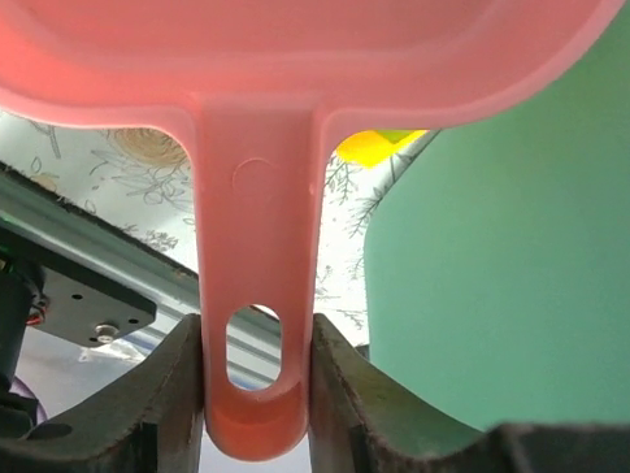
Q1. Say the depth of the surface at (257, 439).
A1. ~13.1 centimetres

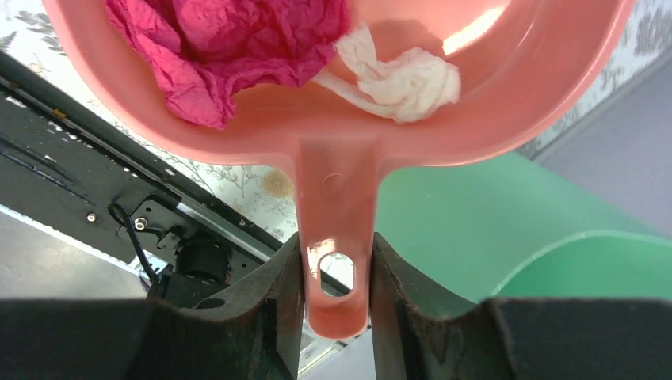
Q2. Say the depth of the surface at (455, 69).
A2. ~11.2 centimetres

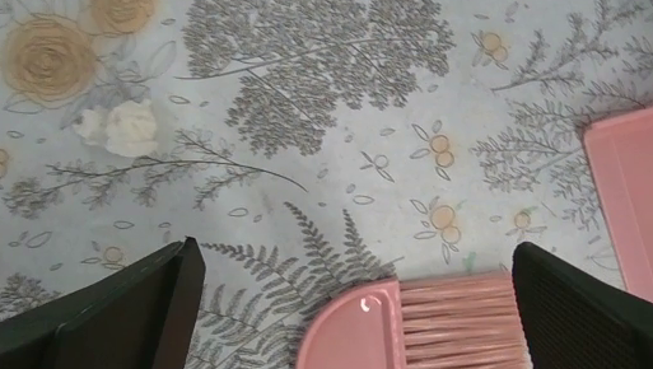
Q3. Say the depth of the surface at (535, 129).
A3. ~28.0 centimetres

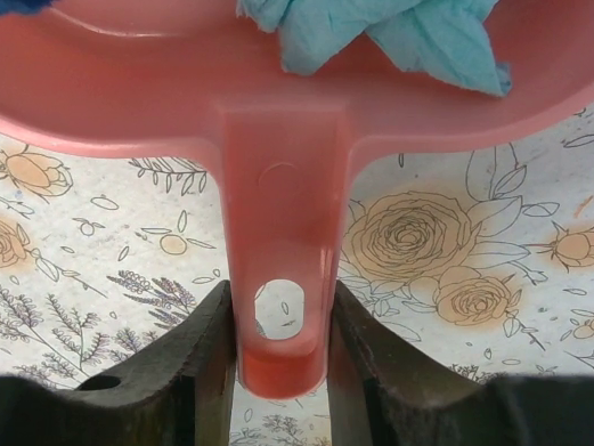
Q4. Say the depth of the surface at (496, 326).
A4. ~18.9 centimetres

